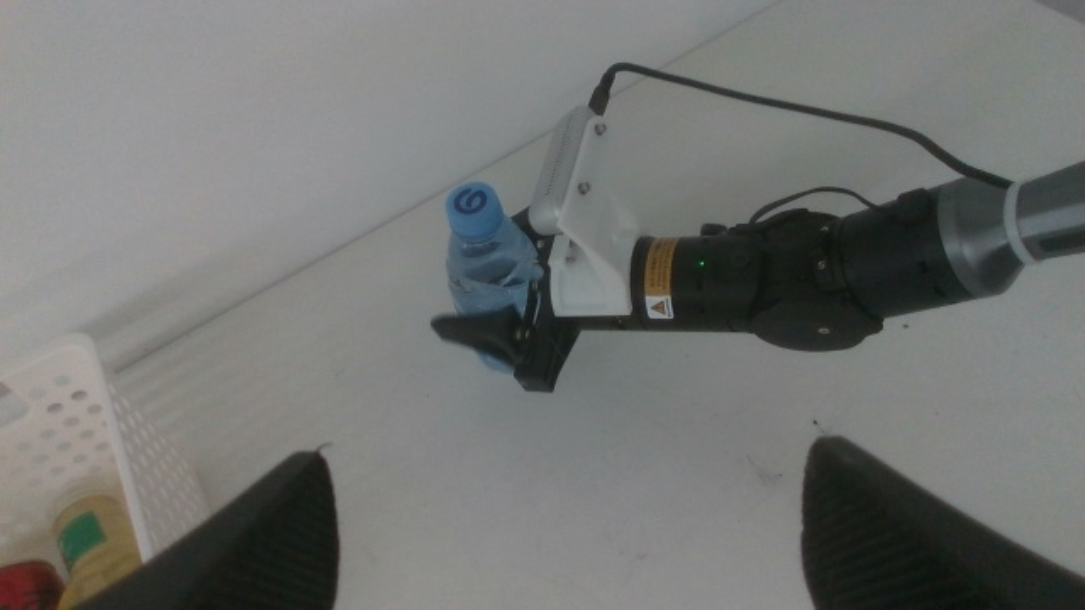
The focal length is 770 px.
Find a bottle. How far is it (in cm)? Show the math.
Location: (492, 265)
Endpoints: (494, 190), (494, 310)
Span in the image = 310 - 190 = 120 px
Real span ≈ 7.4 cm
Distance from the camera = focal length * real span / span in the image = 770 * 7.4 / 120 = 47.5 cm
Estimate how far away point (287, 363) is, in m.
0.62
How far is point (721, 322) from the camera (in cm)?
42.1
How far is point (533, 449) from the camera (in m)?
0.54
